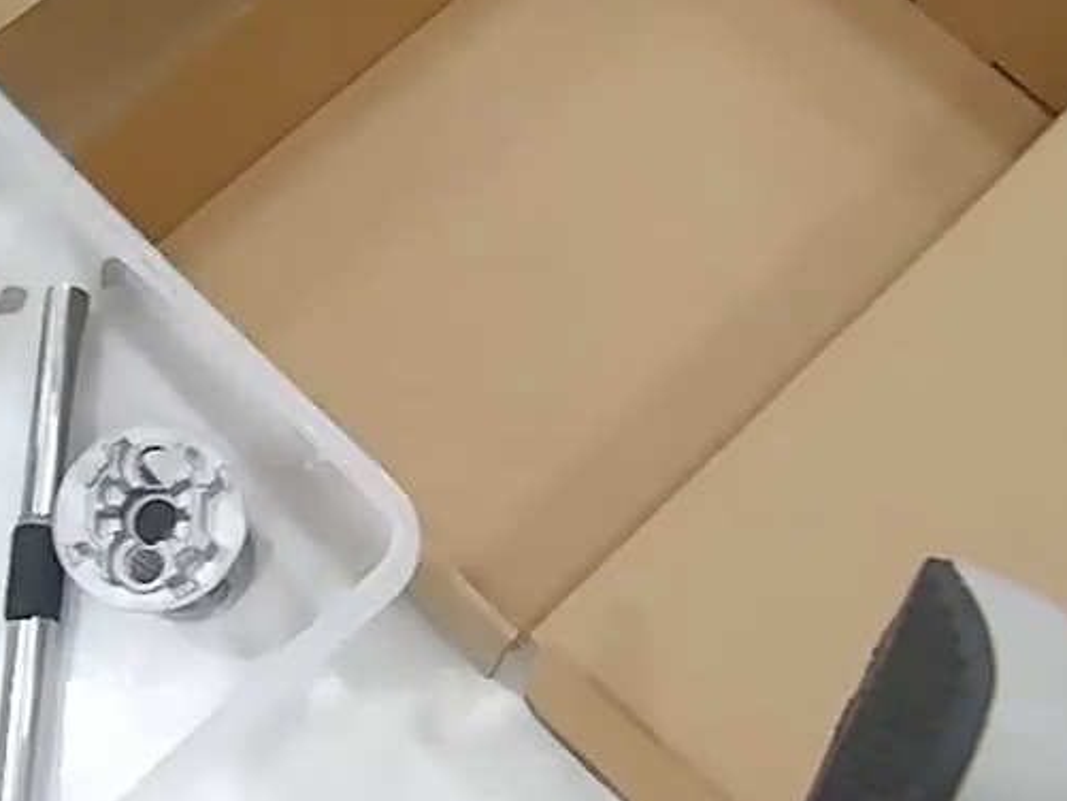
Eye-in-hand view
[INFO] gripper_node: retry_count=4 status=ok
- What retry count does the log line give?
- The log line gives a retry count of 4.
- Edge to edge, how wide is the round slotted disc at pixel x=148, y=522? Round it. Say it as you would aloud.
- Three inches
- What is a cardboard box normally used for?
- It is normally used for packing, storing or shipping things.
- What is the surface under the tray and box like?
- A glossy white surface
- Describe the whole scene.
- A white plastic tray on the left holds a shiny metal rod with a black band and a round, silvery part with holes in it. Beside it is an open brown cardboard box that looks empty. A dark gripper finger shows at the lower right.
